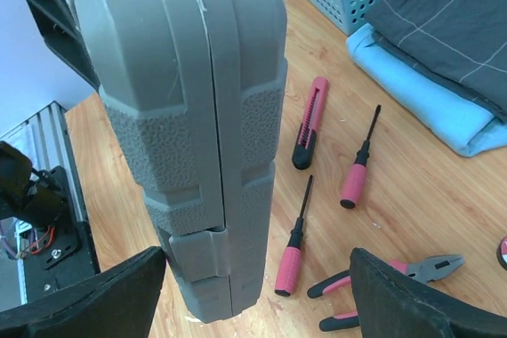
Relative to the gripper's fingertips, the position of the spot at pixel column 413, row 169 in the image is higher.
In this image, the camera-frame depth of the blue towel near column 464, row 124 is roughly 0.391 m.
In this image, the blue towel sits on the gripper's right.
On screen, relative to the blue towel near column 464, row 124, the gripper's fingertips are lower.
